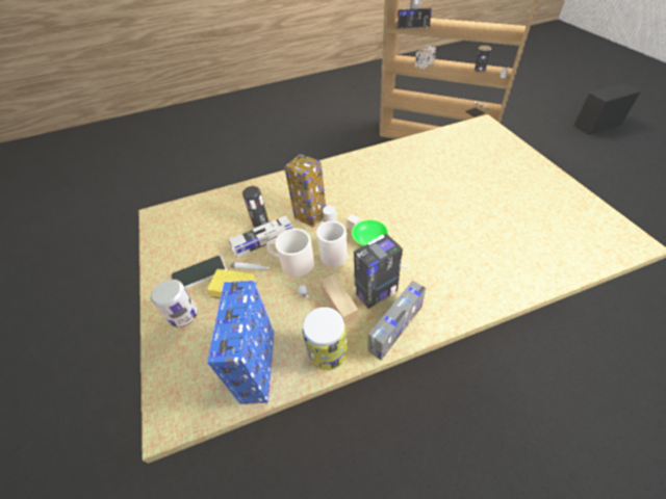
### Can you tell how far the box at (x=242, y=343) is from the camera? A rough figure will do.
63 centimeters

### Can you tell how far the jar at (x=325, y=338) is from the camera? A rough figure will do.
71 centimeters

### Can you tell how far the block at (x=339, y=298) is from the camera? A rough figure will do.
87 centimeters

